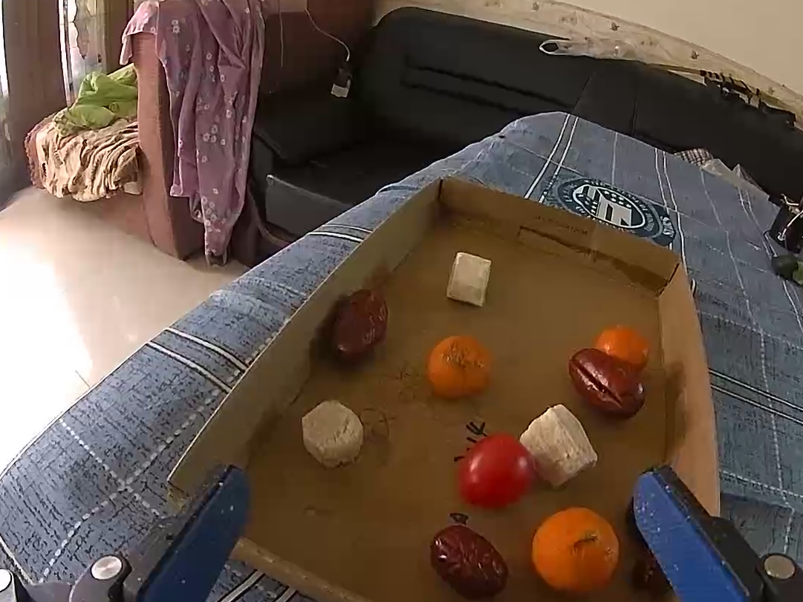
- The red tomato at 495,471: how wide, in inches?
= 1.3
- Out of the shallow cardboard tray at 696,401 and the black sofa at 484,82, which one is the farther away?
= black sofa
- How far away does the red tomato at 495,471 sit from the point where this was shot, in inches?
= 6.9
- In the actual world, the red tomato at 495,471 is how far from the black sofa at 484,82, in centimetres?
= 145.7
